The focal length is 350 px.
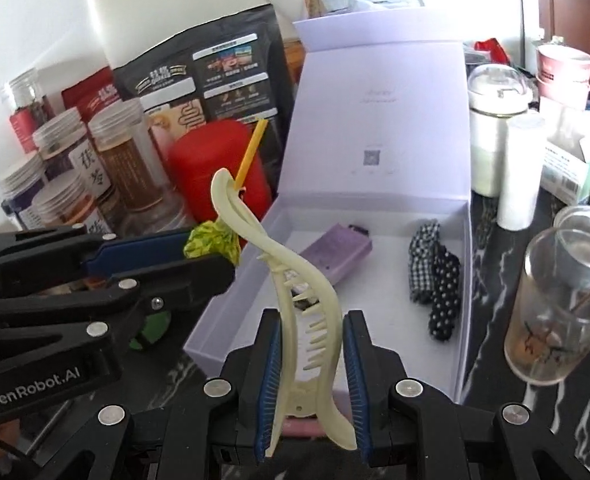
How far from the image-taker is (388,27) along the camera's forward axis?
1.251 ft

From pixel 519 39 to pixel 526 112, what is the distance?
0.62 meters

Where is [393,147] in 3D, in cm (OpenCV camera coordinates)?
(10.8, -10.1, 36.9)

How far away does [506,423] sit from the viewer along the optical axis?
6.0cm

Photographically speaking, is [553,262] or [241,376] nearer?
[241,376]

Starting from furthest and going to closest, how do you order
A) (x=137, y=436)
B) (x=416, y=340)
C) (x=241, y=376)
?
(x=416, y=340) → (x=241, y=376) → (x=137, y=436)

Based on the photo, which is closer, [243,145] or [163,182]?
[163,182]

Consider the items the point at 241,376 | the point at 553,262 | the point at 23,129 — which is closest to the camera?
the point at 241,376

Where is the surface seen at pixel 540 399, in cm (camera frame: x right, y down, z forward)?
(19.5, 13.2, 21.3)

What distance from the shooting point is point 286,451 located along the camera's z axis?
246mm

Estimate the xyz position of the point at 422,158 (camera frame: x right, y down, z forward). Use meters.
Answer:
(0.136, -0.087, 0.353)

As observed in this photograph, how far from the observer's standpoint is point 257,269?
1.234ft

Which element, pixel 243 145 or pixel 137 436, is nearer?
pixel 137 436

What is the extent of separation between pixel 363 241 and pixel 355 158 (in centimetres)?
9.8

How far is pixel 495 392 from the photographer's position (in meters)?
0.23

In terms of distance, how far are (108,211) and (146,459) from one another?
334 mm

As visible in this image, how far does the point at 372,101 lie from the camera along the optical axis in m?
0.39

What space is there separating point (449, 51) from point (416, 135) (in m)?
0.13

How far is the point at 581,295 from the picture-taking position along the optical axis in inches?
7.42

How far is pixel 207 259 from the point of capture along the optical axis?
14.1 cm

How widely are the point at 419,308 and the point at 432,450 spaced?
27.4 centimetres

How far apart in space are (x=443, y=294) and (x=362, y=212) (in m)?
0.14

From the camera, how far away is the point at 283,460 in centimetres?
24.1
